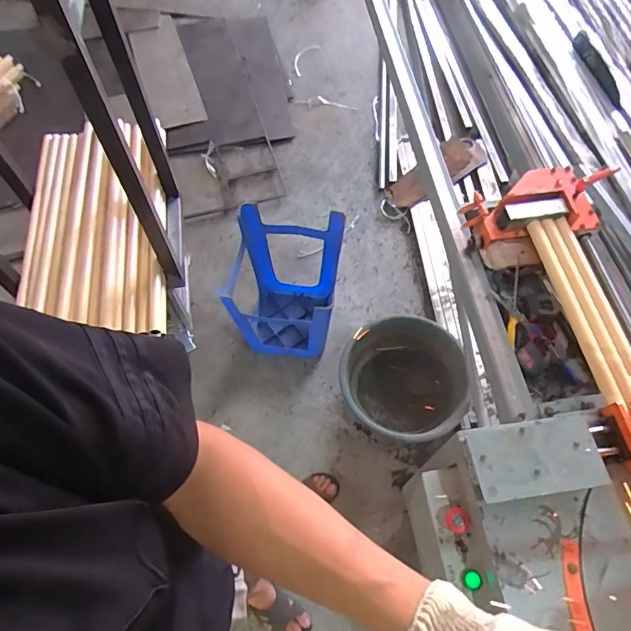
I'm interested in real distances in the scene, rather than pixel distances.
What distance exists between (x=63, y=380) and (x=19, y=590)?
101 mm

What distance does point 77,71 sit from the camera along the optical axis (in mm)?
744

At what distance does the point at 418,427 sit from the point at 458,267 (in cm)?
63.8

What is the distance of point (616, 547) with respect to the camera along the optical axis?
2.325ft

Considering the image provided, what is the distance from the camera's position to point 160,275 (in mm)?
1309

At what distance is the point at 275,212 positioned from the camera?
2.032 metres

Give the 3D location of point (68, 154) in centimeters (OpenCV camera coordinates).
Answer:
(-85.3, -55.6, 160.3)

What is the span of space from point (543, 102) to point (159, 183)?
1.799 m

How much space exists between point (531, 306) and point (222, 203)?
138.6 centimetres

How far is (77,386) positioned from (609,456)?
2.651 ft

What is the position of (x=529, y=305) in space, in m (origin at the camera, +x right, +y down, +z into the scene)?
(0.469, -0.023, 1.017)

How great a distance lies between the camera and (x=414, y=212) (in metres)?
1.932

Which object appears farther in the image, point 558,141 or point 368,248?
point 558,141

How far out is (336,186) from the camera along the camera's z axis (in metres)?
2.062

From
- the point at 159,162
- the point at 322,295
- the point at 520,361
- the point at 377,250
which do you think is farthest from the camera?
the point at 377,250

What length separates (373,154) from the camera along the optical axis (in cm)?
215.9

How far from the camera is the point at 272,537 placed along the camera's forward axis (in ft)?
1.106

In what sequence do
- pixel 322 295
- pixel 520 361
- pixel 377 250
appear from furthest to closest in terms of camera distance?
pixel 377 250
pixel 322 295
pixel 520 361

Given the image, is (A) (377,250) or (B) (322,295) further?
(A) (377,250)

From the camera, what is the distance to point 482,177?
6.889 ft

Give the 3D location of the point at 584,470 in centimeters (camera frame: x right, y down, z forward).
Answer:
(42.2, 24.3, 72.9)

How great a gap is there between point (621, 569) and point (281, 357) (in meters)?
1.191

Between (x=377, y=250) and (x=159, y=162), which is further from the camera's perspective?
(x=377, y=250)
